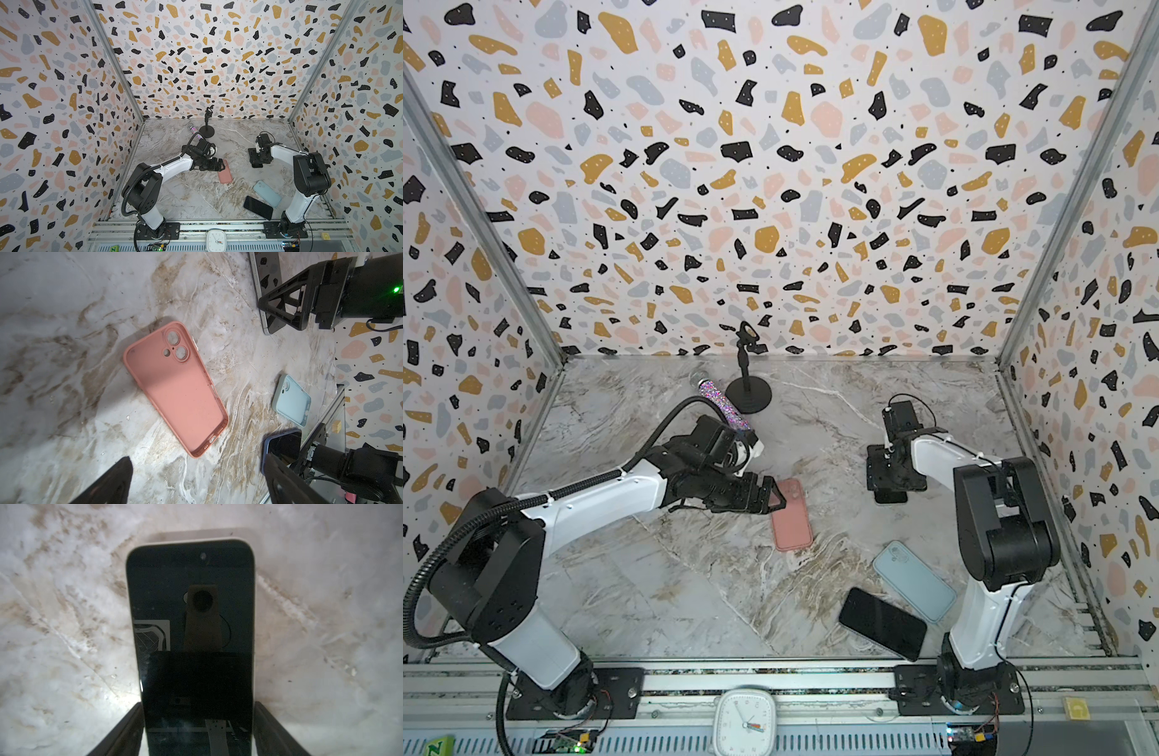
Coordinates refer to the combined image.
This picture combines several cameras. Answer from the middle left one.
* **side offset the pink phone case at [177, 391] (centimetres; positive means right):** -2.4
* **gripper-frame up/down to the pink phone case at [177, 391] (centimetres; positive means up):** +0.4
